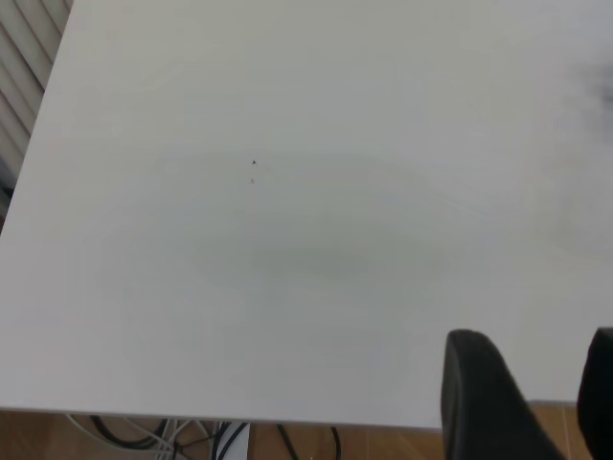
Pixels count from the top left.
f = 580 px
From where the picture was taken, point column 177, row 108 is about 58 cm away.
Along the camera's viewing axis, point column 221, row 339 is 48 cm out.
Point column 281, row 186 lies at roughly 54 cm from the camera.
